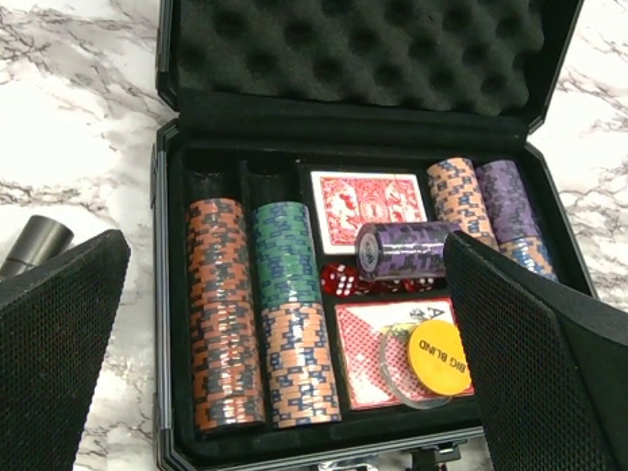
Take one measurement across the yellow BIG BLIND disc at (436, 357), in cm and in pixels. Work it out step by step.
Physical size: about 4.6 cm
Endpoints: (427, 322), (446, 395)
Size in the image = sqrt((446 - 427)^2 + (395 - 322)^2) = 75 px
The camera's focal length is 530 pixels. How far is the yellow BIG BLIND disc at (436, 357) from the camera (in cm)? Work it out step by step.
Distance from the camera = focal length * physical size / size in the image = 530 * 4.6 / 75 = 32.5 cm
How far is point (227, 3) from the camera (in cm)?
35.0
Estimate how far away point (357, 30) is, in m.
0.388
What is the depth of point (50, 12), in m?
0.418
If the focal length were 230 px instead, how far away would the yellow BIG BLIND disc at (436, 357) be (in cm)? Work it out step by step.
Distance from the camera = focal length * physical size / size in the image = 230 * 4.6 / 75 = 14.1 cm
